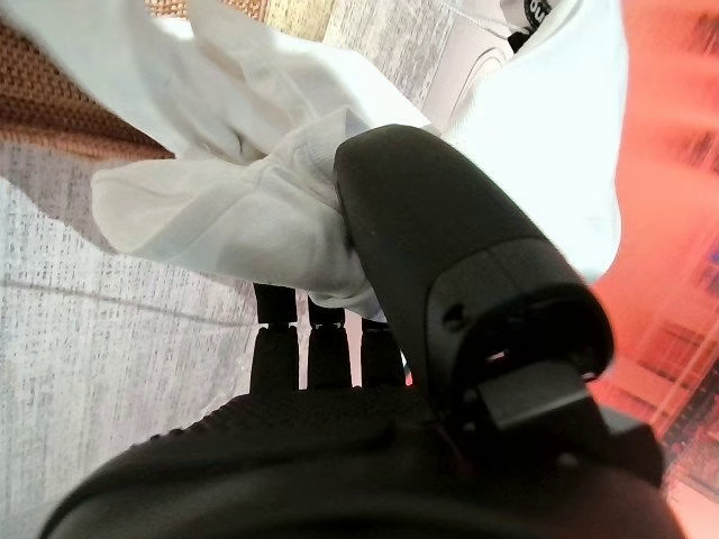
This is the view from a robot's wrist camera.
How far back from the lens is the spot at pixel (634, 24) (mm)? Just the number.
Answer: 2010
